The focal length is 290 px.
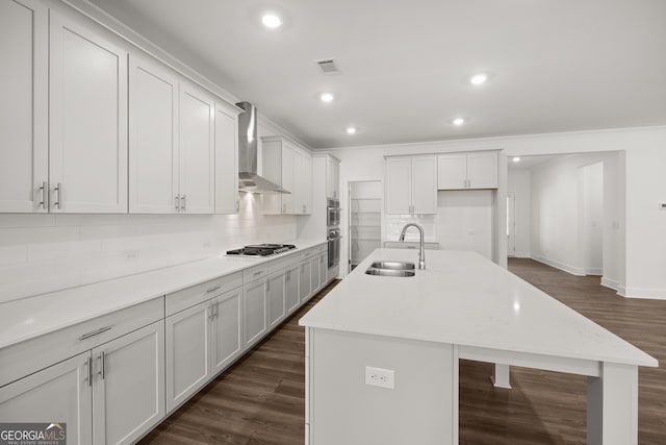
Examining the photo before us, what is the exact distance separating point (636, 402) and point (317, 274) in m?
3.91

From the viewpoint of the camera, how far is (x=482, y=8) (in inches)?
75.2

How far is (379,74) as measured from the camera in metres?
2.81

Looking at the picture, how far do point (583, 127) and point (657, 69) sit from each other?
6.69 feet

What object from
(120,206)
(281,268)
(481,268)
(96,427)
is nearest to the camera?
(96,427)

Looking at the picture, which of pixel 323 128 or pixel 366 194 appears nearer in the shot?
pixel 323 128

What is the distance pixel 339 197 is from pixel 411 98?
9.13 ft

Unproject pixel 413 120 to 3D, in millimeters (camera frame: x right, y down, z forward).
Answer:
(1167, -1476, 4191)

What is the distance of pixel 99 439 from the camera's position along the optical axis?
140 cm

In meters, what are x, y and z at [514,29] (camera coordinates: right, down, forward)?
(1.34, -1.42, 2.14)

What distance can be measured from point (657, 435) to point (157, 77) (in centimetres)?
400

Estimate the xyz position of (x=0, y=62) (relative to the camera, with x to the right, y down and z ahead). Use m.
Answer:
(-1.42, -0.69, 1.24)

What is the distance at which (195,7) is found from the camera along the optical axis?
1.90 metres

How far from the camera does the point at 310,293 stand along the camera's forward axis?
4344mm

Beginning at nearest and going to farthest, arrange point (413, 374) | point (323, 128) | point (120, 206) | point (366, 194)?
1. point (413, 374)
2. point (120, 206)
3. point (323, 128)
4. point (366, 194)

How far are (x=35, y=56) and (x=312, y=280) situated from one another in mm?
3638

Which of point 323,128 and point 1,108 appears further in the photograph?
point 323,128

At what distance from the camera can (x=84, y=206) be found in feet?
5.18

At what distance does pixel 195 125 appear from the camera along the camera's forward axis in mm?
2396

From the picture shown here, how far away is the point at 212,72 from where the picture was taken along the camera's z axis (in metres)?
2.77

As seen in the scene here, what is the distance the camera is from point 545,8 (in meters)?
1.92

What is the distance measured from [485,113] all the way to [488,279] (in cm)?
282

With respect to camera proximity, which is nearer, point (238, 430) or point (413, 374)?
point (413, 374)
